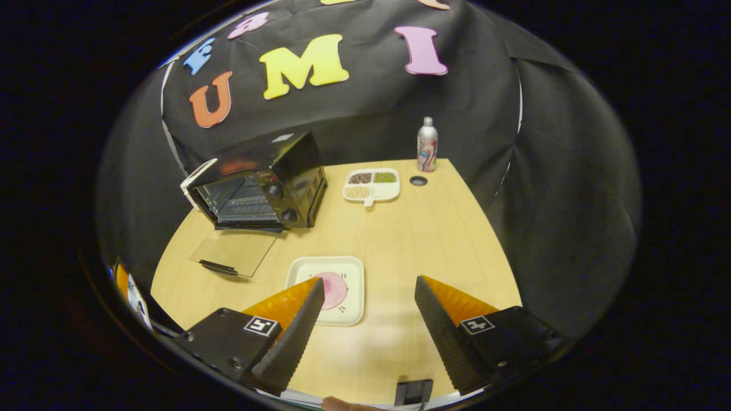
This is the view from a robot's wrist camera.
How far is the spot at pixel (225, 290) from where the picture was taken? Report lengths in inches. 11.4 inches
Tell me the distance from the viewpoint to the tray seen at (353, 272). Report lengths in inches. 12.4 inches
What depth does the camera see the spot at pixel (242, 182) at? Report lengths in inches. 21.1 inches
Compute the depth of the spot at pixel (469, 202) in camera coordinates. Report lengths in inches. 16.6 inches
What distance is the spot at pixel (499, 212) from the camera at? Report lengths in inches. 30.5 inches
Is the camera more than 7 inches away from the spot at pixel (329, 267)? Return a boolean. True
If I'm looking through this camera, how far away is the spot at pixel (292, 266)? Report lengths in inches. 12.7 inches
What's the spatial distance between the spot at pixel (225, 290) and the tray seen at (353, 272)? Report lengths in inches. 12.5 inches
